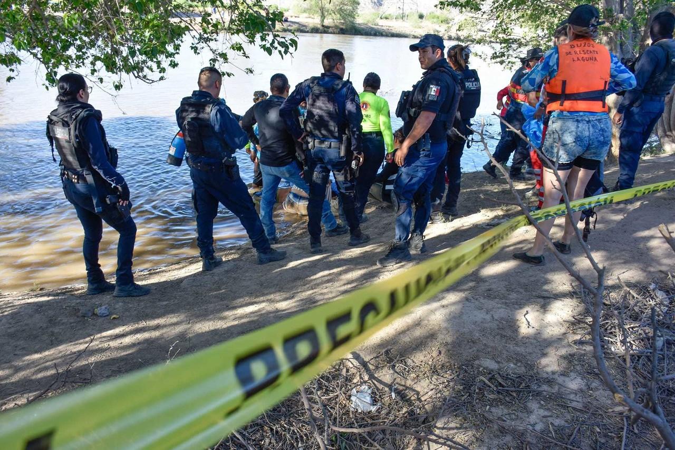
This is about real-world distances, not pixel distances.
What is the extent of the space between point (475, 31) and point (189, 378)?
383 inches

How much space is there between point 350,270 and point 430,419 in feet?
7.71

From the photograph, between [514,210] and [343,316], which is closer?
[343,316]

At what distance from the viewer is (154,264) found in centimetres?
623

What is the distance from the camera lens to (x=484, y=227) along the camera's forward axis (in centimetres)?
527

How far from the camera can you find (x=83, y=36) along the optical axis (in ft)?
18.1

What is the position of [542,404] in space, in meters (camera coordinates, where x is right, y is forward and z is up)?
(1.03, 2.29, -0.90)

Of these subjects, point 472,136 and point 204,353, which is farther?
point 472,136

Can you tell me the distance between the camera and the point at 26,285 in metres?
5.63

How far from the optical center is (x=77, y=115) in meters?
3.59

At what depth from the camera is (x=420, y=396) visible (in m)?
2.41

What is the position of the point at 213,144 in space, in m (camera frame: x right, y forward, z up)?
(-1.16, 4.26, 0.75)

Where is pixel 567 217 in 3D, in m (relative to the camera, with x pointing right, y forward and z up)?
(1.88, 3.72, 0.06)

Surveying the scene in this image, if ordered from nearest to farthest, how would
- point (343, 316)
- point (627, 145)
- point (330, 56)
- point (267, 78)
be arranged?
1. point (343, 316)
2. point (330, 56)
3. point (627, 145)
4. point (267, 78)

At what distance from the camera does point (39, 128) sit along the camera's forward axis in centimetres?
1358

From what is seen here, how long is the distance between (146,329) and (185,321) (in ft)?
1.02

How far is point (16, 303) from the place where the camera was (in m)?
4.28

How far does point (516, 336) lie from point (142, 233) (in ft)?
20.0

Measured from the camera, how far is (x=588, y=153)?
3451 mm

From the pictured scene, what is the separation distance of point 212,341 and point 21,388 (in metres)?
1.20

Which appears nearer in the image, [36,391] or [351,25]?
[36,391]

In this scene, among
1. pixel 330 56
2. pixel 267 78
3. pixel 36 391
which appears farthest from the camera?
pixel 267 78

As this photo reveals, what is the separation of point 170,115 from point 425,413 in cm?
1489
